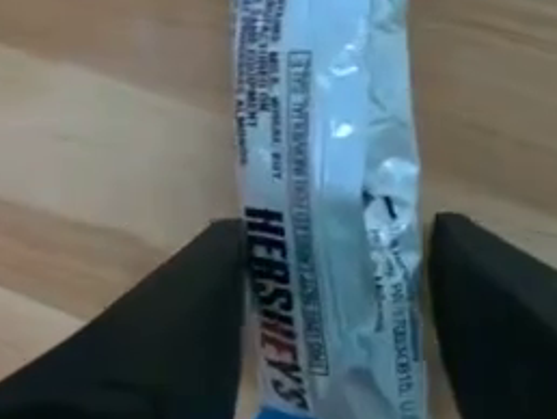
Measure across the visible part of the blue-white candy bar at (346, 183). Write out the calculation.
Actual size: about 2.4 cm
Opposite edges: (241, 189), (420, 180)
Apparent size = sqrt((420 - 241)^2 + (189 - 180)^2) = 179 px
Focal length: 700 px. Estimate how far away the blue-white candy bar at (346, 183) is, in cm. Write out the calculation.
Distance from the camera = focal length * actual size / apparent size = 700 * 2.4 / 179 = 9.4 cm
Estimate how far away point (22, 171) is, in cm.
12.7
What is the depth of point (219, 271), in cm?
8.5
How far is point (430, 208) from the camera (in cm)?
11.0
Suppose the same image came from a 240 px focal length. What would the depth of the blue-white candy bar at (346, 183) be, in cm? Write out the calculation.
Distance from the camera = focal length * actual size / apparent size = 240 * 2.4 / 179 = 3.2 cm
